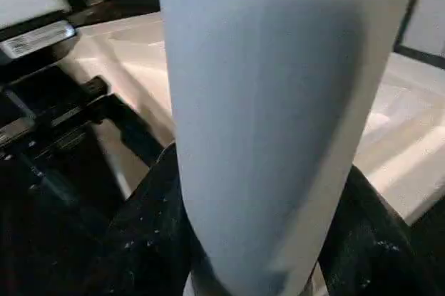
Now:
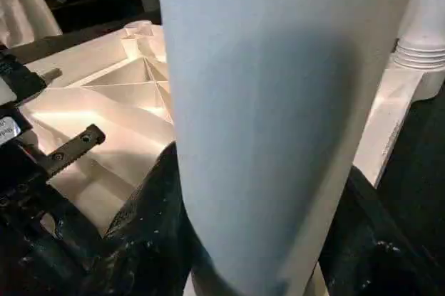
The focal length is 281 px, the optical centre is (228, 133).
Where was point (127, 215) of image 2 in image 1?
on the gripper
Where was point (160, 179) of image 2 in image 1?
on the gripper
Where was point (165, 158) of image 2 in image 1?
on the gripper
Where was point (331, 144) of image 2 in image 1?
on the gripper
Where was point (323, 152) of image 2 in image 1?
on the gripper
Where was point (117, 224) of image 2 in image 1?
on the gripper
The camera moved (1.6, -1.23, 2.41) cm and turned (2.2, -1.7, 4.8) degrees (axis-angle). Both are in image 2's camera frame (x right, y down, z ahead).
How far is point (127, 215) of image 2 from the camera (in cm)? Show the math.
In image 1: it moves with the camera, so can't triangulate
Depth ≈ 6.2 cm
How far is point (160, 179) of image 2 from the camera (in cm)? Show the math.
In image 1: it moves with the camera, so can't triangulate
Depth ≈ 7.0 cm
